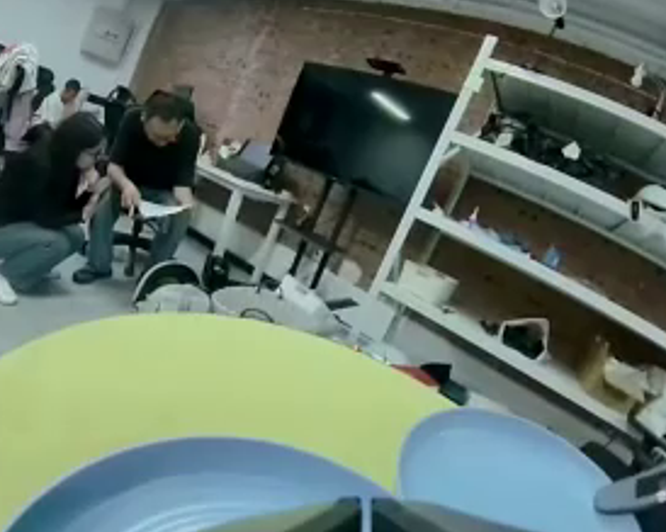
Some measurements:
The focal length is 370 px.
Query: So how far away from us is the spot at pixel (426, 348) in this picture in m? Format: JSON
Result: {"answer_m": 2.32}
Query: How much distance separates the camera from the spot at pixel (159, 74) in m? Format: JSON
Result: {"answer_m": 4.05}
Query: how much deeper in the frame is the spot at pixel (368, 285) than the spot at pixel (506, 236)
[m] Format: JSON
Result: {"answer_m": 0.99}
Query: What distance separates the spot at pixel (550, 185) from the camera in m? Format: JSON
Result: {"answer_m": 1.56}
Query: How far do you reckon the spot at pixel (506, 236) is from the spot at pixel (426, 348) in m? Format: JSON
Result: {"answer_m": 1.00}
Query: I want the one farther from the camera, the spot at pixel (397, 212) or the spot at pixel (557, 317). Format: JSON
Result: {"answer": "spot at pixel (397, 212)"}
Query: Judging from the image, how far is the spot at pixel (397, 212) from the spot at pixel (557, 317) in m? Format: JSON
Result: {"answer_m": 1.25}
